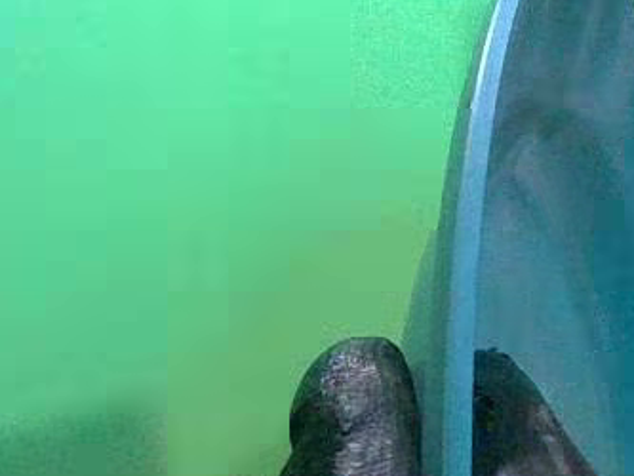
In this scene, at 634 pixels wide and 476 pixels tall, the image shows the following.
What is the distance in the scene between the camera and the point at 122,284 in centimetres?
30.4

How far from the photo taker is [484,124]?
0.084 metres

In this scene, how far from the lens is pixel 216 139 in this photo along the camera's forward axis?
1.048ft

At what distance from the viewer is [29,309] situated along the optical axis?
0.935 ft

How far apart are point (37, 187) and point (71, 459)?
0.104 m

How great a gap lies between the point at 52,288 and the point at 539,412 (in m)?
0.246

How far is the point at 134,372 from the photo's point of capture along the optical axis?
309 millimetres

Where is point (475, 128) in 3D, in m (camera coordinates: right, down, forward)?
(0.017, -0.011, 0.083)

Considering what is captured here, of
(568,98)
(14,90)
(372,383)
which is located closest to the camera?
(372,383)

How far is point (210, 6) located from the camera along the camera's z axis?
31.1 cm

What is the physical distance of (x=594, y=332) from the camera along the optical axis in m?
0.198

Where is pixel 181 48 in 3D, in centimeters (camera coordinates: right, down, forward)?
(-5.1, -7.1, 30.7)

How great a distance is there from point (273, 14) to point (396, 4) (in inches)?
2.45

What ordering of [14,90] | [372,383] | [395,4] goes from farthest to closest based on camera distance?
[395,4], [14,90], [372,383]

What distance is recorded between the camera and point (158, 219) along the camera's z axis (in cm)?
30.9

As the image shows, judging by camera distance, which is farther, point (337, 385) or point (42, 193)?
point (42, 193)

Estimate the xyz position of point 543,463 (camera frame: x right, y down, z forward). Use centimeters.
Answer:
(2.0, 2.0, 6.6)

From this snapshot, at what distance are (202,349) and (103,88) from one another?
0.109m

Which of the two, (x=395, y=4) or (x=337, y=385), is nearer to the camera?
(x=337, y=385)

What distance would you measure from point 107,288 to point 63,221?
1.17 inches

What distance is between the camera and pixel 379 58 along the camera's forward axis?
0.358 metres

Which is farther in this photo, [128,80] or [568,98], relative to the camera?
[128,80]

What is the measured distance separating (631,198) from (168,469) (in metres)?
0.217
